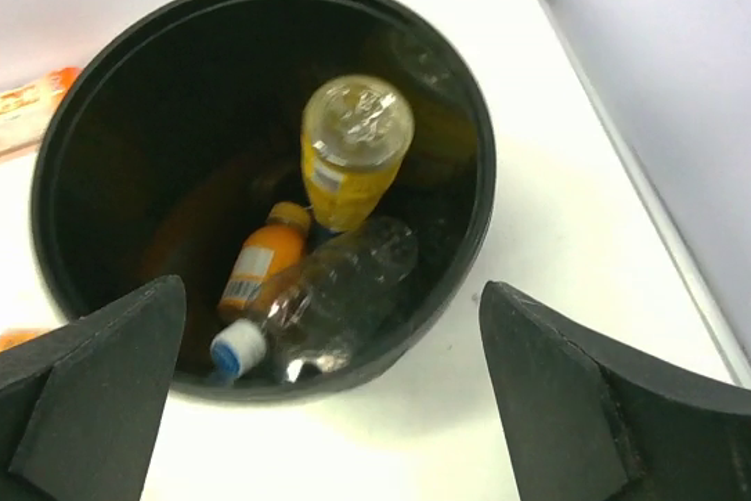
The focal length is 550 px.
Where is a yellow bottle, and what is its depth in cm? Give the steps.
Location: (351, 161)
Opposite edges: (301, 130), (396, 173)
Apparent span = √((396 − 301)² + (173 − 130)²) = 104 px
Actual span ≈ 6.5 cm
Depth = focal length × actual span ÷ apparent span = 550 × 6.5 ÷ 104 = 34.4 cm
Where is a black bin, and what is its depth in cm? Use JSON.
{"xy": [54, 168], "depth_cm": 28.8}
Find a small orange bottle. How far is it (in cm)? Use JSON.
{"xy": [259, 262], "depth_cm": 42.6}
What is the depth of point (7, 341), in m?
0.472
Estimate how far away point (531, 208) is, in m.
0.525
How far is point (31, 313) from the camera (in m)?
0.539
